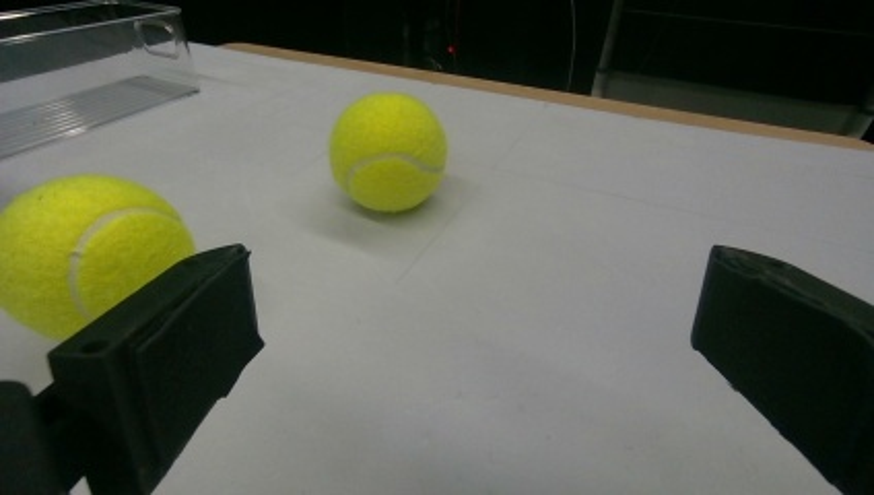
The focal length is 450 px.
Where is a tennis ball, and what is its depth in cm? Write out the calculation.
Position in the image: (386, 137)
Edge pixels: (388, 93), (388, 211)
Size in the image = 211 - 93 = 118 px
True size ≈ 6.2 cm
Distance = focal length × true size / size in the image = 450 × 6.2 / 118 = 23.6 cm
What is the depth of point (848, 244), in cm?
24.8
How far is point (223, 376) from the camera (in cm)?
7.8
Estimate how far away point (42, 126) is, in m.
0.332
